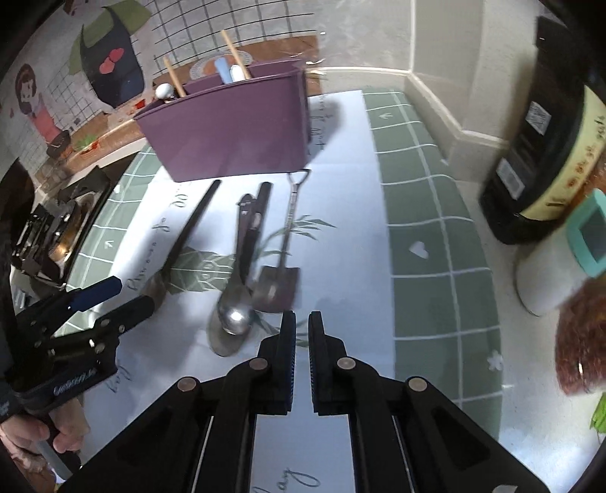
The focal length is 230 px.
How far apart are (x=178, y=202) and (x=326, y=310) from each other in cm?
20.7

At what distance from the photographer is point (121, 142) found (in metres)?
0.384

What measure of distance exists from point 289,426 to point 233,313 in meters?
0.092

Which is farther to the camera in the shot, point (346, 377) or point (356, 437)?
point (346, 377)

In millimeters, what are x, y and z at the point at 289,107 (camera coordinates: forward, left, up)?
(169, 10, 128)

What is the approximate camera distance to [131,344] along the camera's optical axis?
0.534 ft

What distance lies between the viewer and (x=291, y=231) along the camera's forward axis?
7.82 inches

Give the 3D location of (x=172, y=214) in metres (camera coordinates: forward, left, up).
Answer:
(0.234, 0.148, 0.049)

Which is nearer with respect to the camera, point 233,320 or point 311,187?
point 233,320

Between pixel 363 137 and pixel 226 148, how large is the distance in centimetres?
15.7

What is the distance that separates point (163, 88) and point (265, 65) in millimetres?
125

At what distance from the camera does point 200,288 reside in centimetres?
18.4

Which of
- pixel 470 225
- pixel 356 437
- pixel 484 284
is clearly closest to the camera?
pixel 356 437

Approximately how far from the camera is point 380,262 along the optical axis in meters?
0.173

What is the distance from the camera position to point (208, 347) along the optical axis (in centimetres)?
15.7

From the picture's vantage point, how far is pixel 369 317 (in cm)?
15.4

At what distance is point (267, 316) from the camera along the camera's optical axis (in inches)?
6.50
